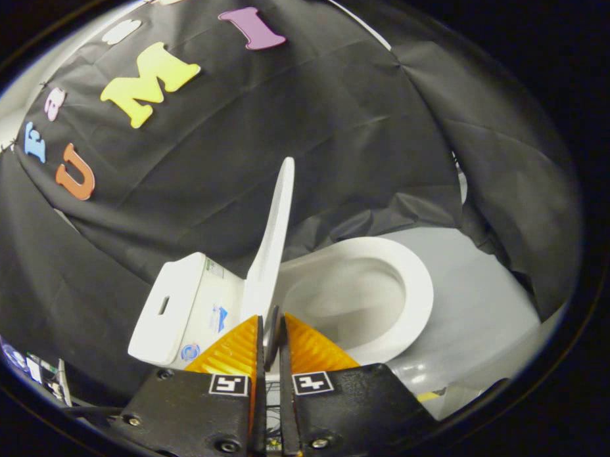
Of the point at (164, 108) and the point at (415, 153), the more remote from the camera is the point at (415, 153).
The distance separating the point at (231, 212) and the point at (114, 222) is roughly 77.0 cm.
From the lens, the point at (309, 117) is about 73.6 cm away.
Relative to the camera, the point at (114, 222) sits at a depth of 88.0 cm.
